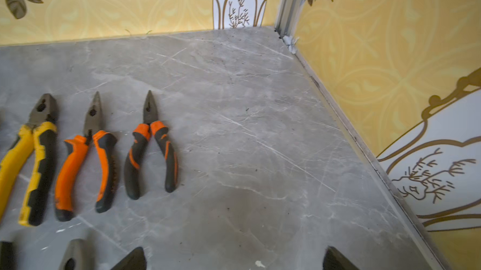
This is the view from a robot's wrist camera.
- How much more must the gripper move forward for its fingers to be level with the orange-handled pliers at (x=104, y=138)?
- 14.2 cm
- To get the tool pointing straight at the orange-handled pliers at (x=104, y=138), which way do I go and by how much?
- 15.6 cm left, 0.4 cm up
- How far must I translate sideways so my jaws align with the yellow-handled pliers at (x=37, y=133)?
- 24.0 cm left
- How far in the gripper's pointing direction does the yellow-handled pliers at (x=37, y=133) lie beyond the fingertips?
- 14.6 cm
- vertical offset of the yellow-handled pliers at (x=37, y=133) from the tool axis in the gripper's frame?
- 0.9 cm up
